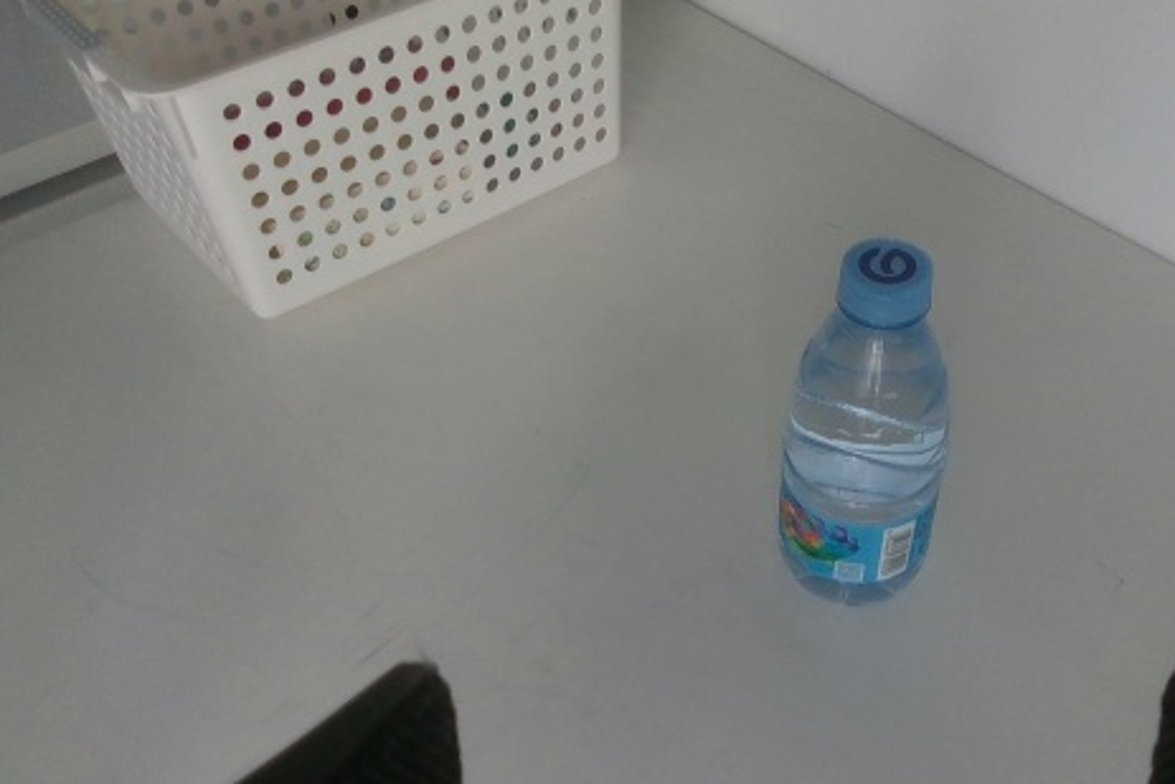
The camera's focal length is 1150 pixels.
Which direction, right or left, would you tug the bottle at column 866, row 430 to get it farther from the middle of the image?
right
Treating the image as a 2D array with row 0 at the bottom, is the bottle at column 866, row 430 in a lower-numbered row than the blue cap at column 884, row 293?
yes
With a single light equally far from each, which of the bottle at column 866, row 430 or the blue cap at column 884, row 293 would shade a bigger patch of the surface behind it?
the bottle
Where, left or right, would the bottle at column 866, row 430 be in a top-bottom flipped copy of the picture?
right
